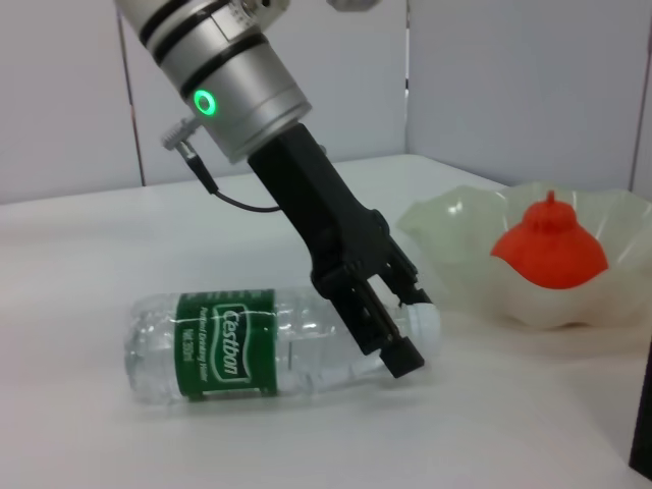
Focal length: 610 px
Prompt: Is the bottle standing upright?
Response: No, the bottle is lying on its side.

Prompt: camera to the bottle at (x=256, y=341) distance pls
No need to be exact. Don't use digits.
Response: Thirteen inches

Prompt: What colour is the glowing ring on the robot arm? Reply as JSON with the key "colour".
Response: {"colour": "green"}

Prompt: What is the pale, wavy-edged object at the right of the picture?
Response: A bowl

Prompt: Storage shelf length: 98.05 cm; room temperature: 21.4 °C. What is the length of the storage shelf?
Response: 98.05 cm

